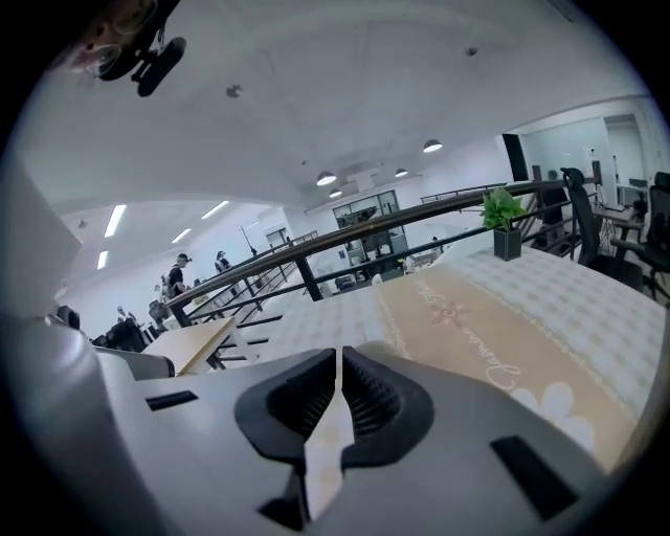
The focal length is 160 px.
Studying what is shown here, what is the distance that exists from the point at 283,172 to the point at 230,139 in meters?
2.053

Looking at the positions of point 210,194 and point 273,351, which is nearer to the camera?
point 273,351

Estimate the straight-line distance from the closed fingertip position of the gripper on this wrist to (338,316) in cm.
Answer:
46.2

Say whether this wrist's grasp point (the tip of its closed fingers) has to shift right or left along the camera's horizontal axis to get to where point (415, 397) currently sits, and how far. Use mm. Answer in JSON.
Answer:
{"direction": "right", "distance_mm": 38}

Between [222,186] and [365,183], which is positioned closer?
[222,186]

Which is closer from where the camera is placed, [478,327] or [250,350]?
[478,327]

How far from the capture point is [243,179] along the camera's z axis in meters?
2.562

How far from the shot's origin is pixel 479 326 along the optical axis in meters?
0.294

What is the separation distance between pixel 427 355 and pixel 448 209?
0.806 m

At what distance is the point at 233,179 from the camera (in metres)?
2.323

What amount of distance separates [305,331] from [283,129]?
3.687 m

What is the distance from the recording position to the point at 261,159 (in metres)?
2.790

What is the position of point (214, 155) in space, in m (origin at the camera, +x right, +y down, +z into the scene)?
(-1.916, -1.714, 1.698)

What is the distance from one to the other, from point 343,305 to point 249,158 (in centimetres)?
345.8

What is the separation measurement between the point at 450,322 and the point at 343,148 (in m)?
4.952

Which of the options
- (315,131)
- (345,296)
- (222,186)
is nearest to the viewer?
(345,296)

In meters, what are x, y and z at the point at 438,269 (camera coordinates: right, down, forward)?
(0.417, 0.003, 0.620)

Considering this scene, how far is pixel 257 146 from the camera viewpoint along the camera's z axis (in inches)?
97.82

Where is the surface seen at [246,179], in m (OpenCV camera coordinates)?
(-1.891, -1.790, 2.650)

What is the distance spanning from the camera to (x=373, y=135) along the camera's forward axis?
11.475 feet

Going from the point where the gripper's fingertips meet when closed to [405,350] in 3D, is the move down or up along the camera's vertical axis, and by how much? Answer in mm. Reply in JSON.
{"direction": "down", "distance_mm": 135}

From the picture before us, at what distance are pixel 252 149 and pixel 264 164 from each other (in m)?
0.552

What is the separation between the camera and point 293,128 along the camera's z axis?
2.525 metres

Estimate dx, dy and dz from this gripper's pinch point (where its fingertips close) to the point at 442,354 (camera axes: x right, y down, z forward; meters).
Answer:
(0.221, 0.128, 0.172)

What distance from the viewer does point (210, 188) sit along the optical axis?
1880mm

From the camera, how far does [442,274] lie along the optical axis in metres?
0.572

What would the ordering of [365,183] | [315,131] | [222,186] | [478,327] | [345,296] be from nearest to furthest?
[478,327], [345,296], [222,186], [315,131], [365,183]
